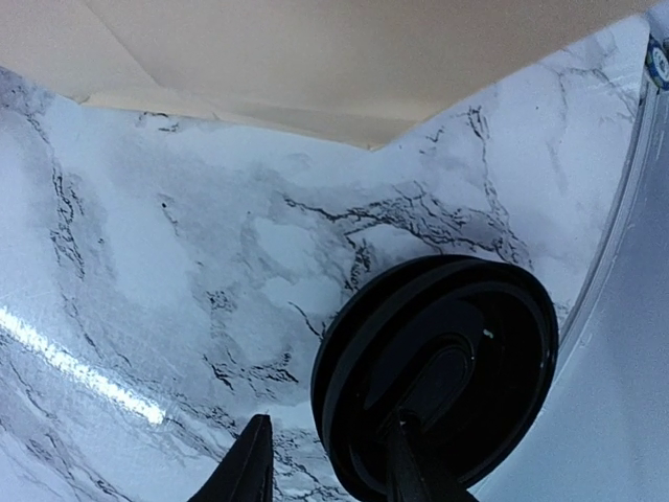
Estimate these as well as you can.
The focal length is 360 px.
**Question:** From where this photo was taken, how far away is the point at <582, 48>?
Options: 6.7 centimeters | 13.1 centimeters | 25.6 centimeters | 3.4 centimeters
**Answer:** 13.1 centimeters

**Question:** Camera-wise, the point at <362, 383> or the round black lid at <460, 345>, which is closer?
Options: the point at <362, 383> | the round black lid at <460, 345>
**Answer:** the point at <362, 383>

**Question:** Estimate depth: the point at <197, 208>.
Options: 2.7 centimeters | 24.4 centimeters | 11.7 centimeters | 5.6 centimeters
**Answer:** 11.7 centimeters

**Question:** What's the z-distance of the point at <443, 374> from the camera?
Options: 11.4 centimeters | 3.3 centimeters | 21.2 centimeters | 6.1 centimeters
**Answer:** 11.4 centimeters

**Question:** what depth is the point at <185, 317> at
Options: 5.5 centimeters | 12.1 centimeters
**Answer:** 12.1 centimeters

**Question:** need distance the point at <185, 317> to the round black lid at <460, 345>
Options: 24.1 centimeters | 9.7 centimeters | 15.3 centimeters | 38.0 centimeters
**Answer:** 9.7 centimeters

